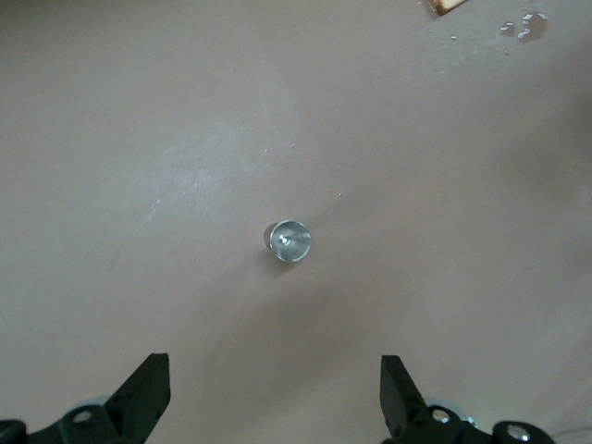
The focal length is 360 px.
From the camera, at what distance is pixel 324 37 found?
1.768 ft

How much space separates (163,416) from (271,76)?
0.513 meters

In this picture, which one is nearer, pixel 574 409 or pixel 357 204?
pixel 357 204

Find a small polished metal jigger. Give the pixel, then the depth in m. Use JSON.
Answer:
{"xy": [289, 242], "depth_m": 0.421}

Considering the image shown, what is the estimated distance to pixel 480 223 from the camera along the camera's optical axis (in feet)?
1.950

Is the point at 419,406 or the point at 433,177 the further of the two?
the point at 433,177

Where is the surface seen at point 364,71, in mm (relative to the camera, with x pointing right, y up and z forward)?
(102, 238, 552)

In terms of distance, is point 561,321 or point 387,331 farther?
point 561,321

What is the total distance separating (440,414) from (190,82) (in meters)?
0.513

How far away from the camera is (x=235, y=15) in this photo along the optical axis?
51.4 centimetres

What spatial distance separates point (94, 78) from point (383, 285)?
0.510m

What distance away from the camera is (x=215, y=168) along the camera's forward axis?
1.680ft

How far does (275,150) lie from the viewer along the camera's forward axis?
0.528 metres

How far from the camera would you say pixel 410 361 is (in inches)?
22.61

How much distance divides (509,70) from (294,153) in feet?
1.310

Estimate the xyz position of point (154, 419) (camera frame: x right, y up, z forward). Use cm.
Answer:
(-5.5, -7.3, 13.5)

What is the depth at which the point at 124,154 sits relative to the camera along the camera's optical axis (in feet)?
1.602

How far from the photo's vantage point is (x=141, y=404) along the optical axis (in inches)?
4.88
